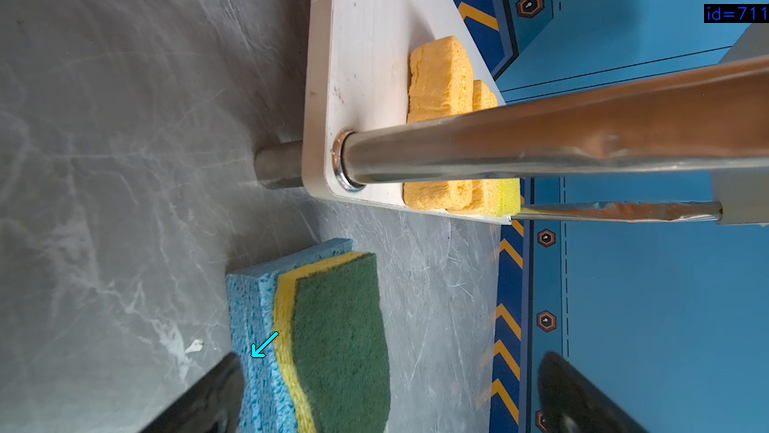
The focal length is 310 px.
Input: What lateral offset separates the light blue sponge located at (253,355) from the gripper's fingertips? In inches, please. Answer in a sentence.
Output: Lining my fingers up with the light blue sponge located at (253,355) takes a sideways move of 2.8 in to the left.
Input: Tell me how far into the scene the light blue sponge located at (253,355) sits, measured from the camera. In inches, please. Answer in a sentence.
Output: The light blue sponge located at (253,355) has a depth from the camera of 6.4 in.
